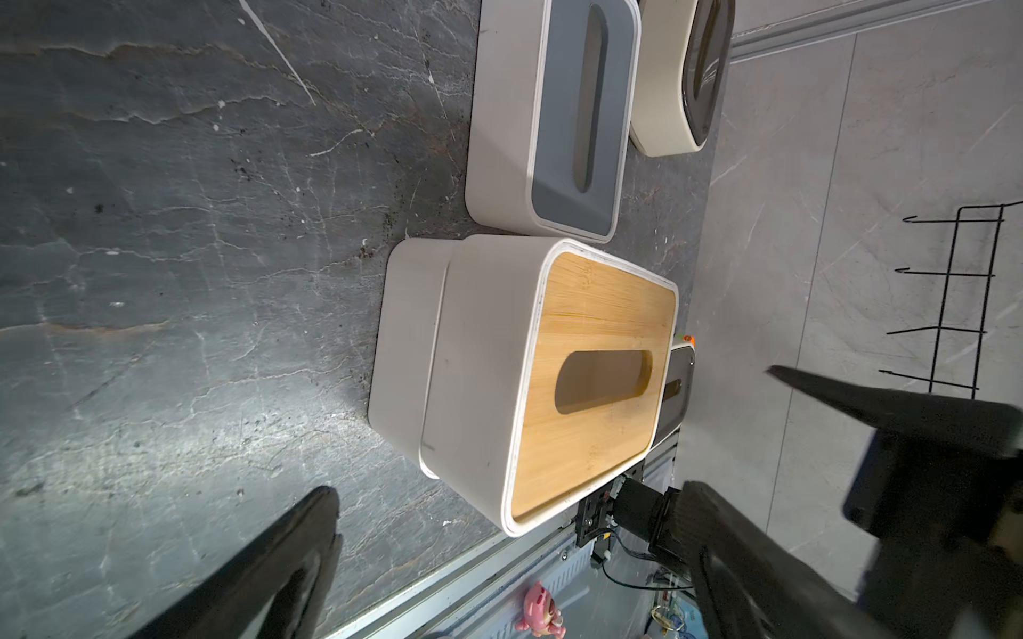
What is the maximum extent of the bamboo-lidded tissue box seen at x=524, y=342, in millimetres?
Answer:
Approx. 200 mm
